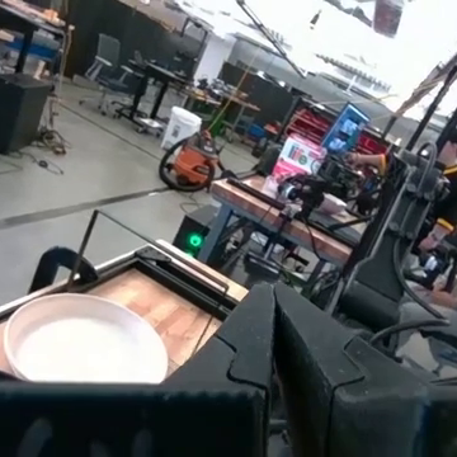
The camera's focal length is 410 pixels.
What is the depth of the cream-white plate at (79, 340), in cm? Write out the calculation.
True span ≈ 18.3 cm
Edge pixels: (4, 336), (160, 339)
Span in the image = √((160 - 4)² + (339 - 336)²) = 156 px
Distance = focal length × true span / span in the image = 410 × 18.3 / 156 = 48.1 cm
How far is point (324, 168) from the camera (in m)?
1.866
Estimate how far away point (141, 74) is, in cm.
523.5
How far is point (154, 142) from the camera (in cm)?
552.5
